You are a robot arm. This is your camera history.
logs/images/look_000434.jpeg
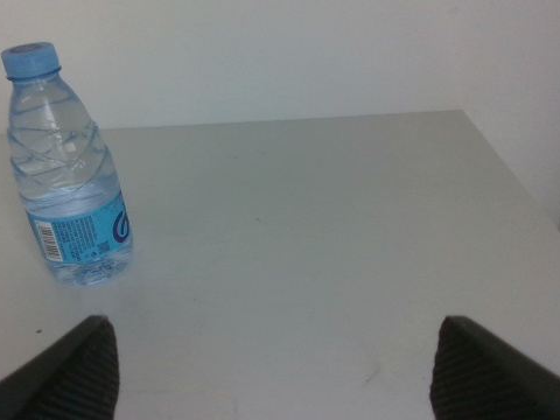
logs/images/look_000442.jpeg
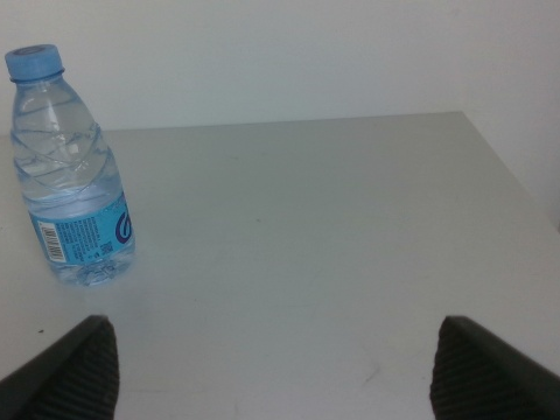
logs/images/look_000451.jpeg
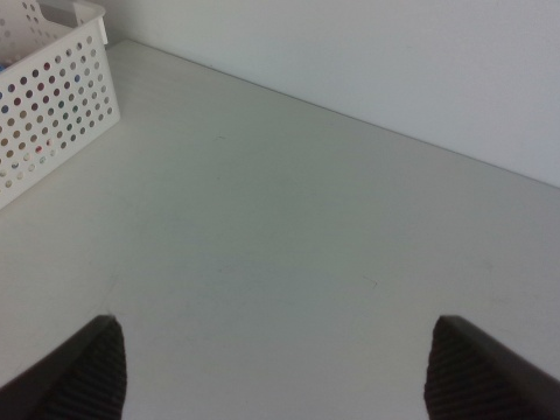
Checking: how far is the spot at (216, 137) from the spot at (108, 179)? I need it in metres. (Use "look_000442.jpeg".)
They're about 0.277 meters apart.
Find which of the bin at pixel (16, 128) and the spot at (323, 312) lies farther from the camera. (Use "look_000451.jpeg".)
The bin at pixel (16, 128), by depth.
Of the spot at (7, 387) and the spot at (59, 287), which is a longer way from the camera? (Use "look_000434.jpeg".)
Farther: the spot at (59, 287)
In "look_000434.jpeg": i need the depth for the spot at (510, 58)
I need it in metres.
Depth: 0.616 meters.
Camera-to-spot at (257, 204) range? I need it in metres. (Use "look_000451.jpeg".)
0.567 meters, roughly.
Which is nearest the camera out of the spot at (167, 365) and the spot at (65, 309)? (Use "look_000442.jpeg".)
That would be the spot at (167, 365).
